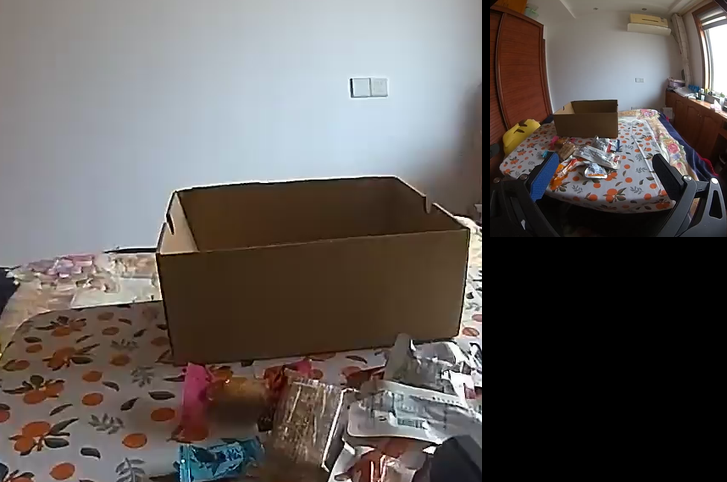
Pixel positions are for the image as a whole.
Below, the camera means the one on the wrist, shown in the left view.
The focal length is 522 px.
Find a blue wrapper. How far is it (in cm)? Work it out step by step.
Location: (219, 463)
Edges: (176, 466), (263, 456)
Size in the image = sqrt((263 - 176)^2 + (466 - 456)^2) = 88 px
Physical size ≈ 6.5 cm
Distance = focal length * physical size / size in the image = 522 * 6.5 / 88 = 38.6 cm
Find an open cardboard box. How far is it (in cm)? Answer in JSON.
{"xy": [313, 272], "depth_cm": 47.2}
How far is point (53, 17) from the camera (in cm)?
191.3
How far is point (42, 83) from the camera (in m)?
2.03
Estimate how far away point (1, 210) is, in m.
2.25
